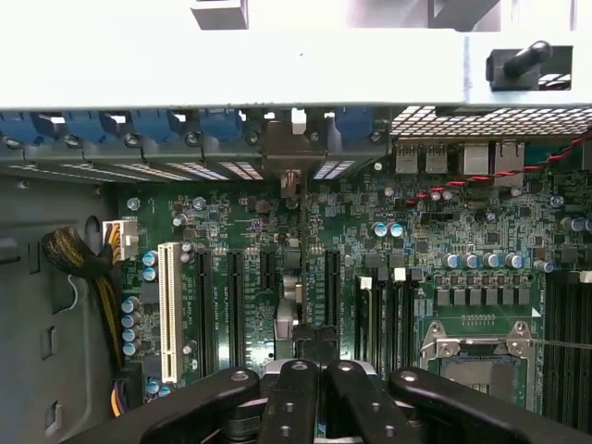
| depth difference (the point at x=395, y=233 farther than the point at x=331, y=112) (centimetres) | 10.6 |
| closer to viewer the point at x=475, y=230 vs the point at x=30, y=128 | point at x=30, y=128 |
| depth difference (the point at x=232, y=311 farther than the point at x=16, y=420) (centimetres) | 7.6 |
